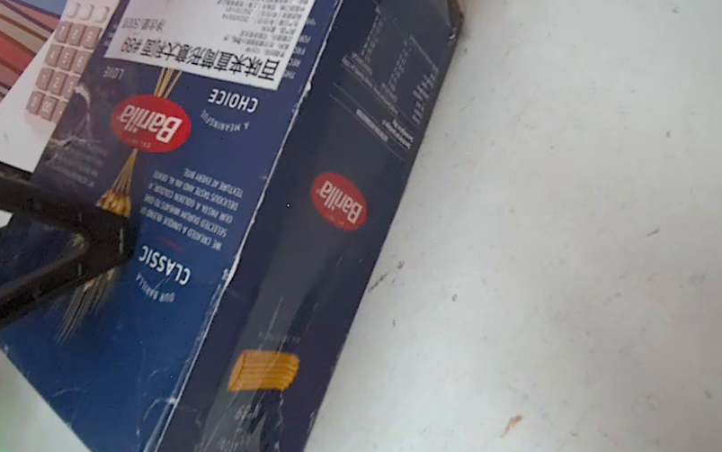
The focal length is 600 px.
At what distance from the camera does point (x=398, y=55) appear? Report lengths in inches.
Around 8.9 in
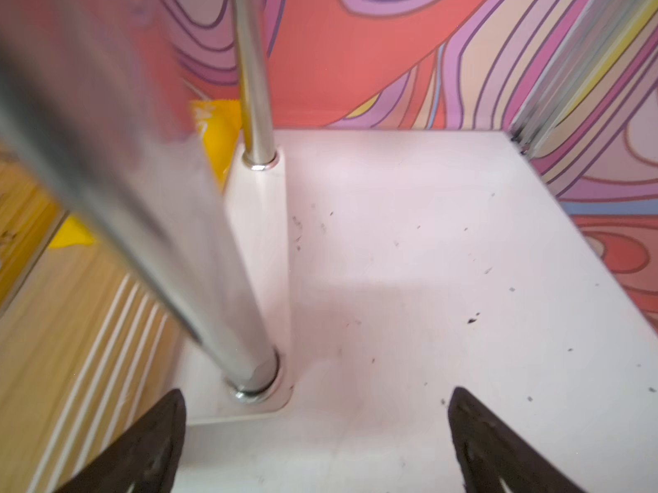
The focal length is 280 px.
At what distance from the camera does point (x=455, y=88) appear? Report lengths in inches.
Around 16.1 in
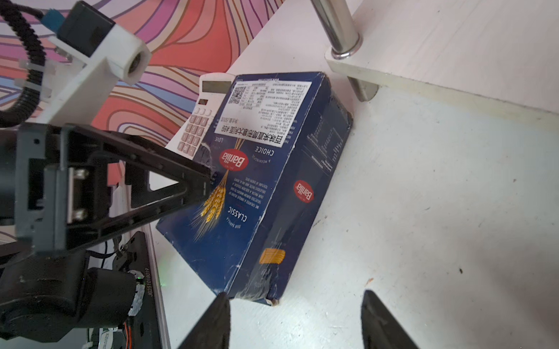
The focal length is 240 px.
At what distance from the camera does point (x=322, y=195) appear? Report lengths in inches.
Around 9.7 in
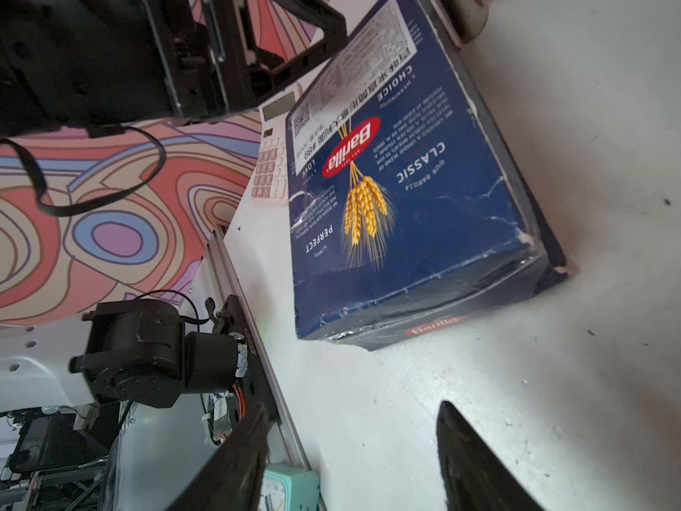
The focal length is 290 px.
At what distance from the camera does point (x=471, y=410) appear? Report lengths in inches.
Around 6.4 in
